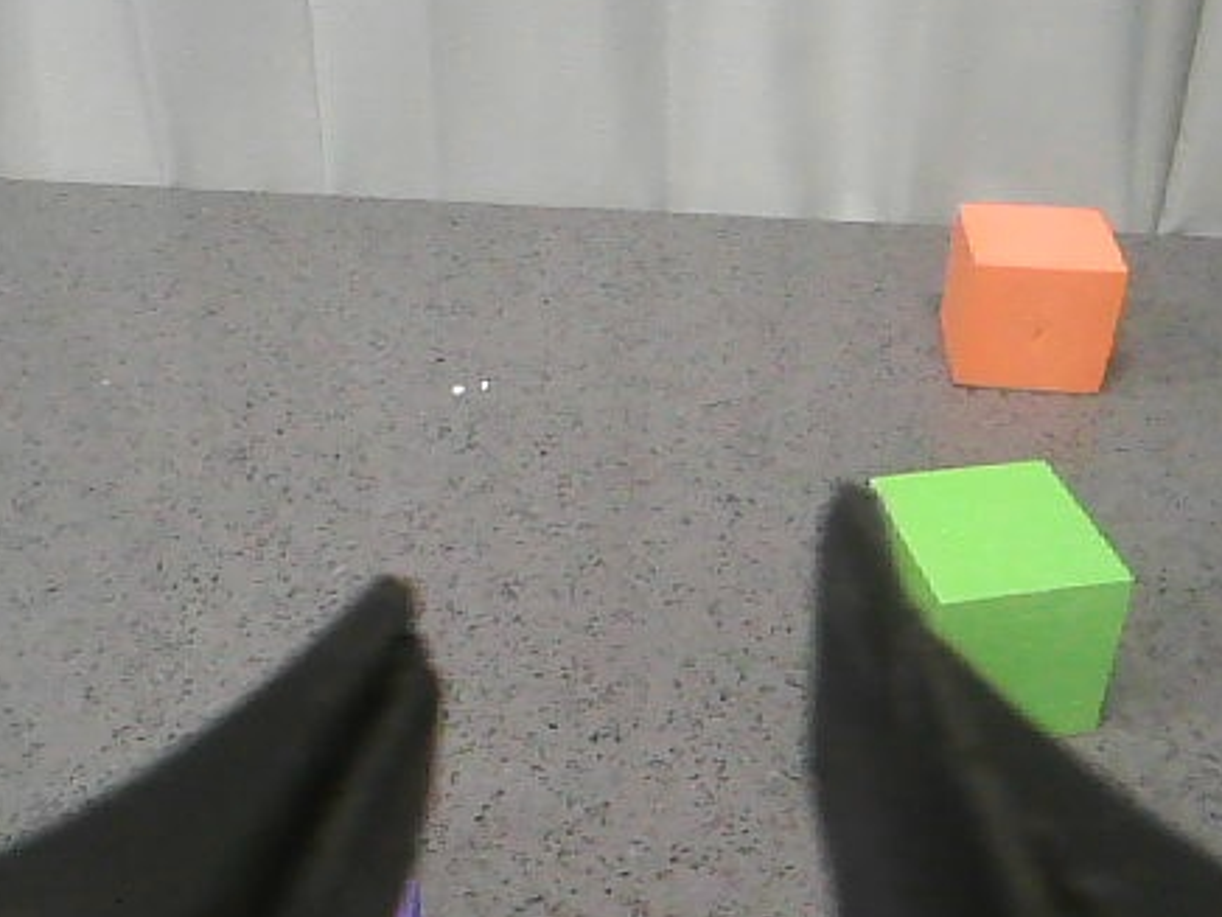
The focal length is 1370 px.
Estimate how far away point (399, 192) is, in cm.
75.1
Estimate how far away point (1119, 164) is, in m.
0.719
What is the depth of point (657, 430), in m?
0.566
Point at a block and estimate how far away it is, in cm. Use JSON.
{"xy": [1007, 570], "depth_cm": 40.1}
